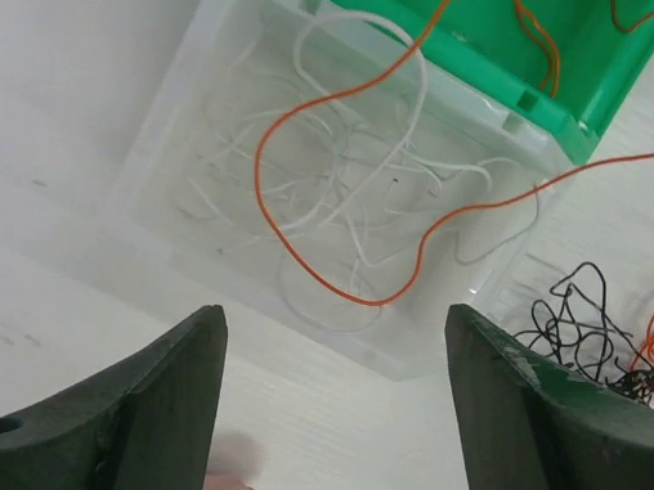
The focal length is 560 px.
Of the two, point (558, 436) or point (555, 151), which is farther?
point (555, 151)

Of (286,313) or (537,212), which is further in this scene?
(537,212)

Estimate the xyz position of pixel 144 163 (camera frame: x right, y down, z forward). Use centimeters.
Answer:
(-7.1, -3.2, 21.8)

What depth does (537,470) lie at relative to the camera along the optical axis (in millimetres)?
79

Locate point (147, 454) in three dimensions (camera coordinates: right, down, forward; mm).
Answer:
(-28, 33, 88)

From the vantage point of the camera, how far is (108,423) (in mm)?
75

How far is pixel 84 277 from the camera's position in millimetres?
308

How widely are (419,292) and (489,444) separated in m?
0.209

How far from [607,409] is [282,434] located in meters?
0.281

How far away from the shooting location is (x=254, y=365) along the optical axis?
32.2 centimetres

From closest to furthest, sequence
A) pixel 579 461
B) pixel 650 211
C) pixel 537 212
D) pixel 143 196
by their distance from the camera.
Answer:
pixel 579 461
pixel 143 196
pixel 537 212
pixel 650 211

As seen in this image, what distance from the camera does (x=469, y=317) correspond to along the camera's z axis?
0.126 meters

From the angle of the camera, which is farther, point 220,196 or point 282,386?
point 282,386

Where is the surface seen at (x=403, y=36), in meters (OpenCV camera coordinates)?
(0.027, -0.074, 0.197)

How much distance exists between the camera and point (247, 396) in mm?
327

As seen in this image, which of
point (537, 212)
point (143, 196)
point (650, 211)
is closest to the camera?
point (143, 196)

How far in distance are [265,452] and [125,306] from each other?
0.120m

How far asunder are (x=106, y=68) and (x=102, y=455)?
0.827 ft

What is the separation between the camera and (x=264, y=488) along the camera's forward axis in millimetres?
343

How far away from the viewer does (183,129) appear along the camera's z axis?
22.8 centimetres

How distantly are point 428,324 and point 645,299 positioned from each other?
0.425 ft

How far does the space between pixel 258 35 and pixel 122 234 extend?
100mm

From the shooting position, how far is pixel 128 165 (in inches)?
8.64
